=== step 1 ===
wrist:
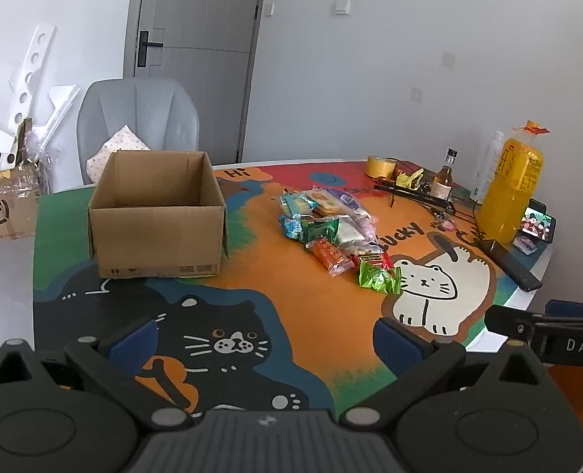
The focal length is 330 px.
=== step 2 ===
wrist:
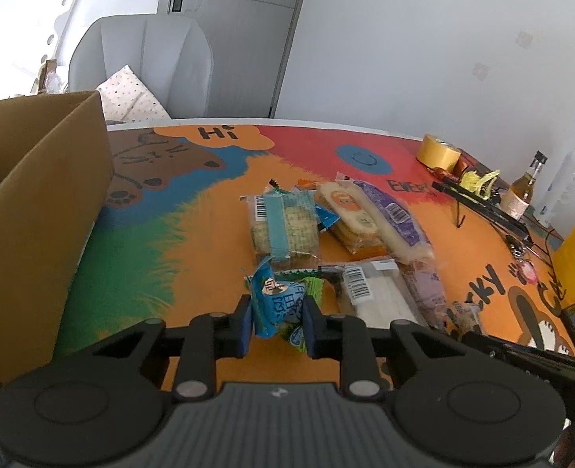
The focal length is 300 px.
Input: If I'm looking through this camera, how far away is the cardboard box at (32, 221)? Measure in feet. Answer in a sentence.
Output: The z-distance from the camera to the cardboard box at (32, 221) is 0.3 feet.
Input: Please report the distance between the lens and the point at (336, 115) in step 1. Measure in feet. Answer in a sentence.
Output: The point at (336, 115) in step 1 appears at a camera distance of 5.1 feet.
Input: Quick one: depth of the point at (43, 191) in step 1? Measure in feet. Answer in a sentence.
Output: From the lens, the point at (43, 191) in step 1 is about 4.7 feet away.
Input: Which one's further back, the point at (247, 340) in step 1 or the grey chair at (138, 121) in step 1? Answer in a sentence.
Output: Of the two, the point at (247, 340) in step 1 and the grey chair at (138, 121) in step 1, the farther is the grey chair at (138, 121) in step 1.
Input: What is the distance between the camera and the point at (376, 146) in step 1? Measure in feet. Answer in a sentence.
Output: In camera coordinates, the point at (376, 146) in step 1 has a depth of 4.5 feet.
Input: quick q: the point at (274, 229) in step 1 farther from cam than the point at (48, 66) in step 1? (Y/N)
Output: N.
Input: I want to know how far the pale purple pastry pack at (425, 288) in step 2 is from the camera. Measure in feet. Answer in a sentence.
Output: Seen from the camera, the pale purple pastry pack at (425, 288) in step 2 lies at a depth of 0.7 feet.
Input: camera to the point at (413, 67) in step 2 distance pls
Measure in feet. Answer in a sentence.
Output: The point at (413, 67) in step 2 appears at a camera distance of 3.0 feet.
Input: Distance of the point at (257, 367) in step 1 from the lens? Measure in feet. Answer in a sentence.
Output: The range from the camera to the point at (257, 367) in step 1 is 1.0 feet.
